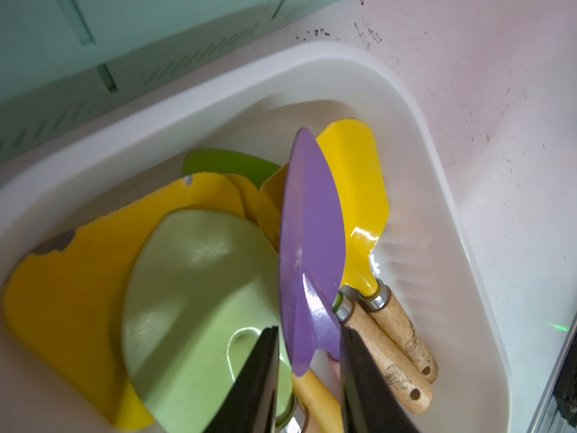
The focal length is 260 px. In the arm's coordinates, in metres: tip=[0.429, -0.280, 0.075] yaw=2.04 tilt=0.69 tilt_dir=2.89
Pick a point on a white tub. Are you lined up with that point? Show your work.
White tub: at (428, 256)
Going straight down, the gripper lands at: (303, 339)
Offset right in the picture ≈ 0.092 m
Offset up in the picture ≈ 0.018 m
Picture right, in the arm's axes = (cos(yaw), sin(yaw)) = (cos(2.04), sin(2.04)) = (-0.452, 0.892)
Picture up, in the arm's axes = (-sin(yaw), cos(yaw)) = (-0.892, -0.452)
Move = offset right * picture right + offset up * picture up = 0.092 * (-0.452, 0.892) + 0.018 * (-0.892, -0.452) = (-0.058, 0.074) m
Target = tip + move = (0.429, -0.280) + (-0.058, 0.074) = (0.371, -0.206) m
Distance to move = sqrt((-0.058)^2 + 0.074^2) = 0.094 m
Lined up (within 0.02 m)? 0.094 >= 0.02, so no
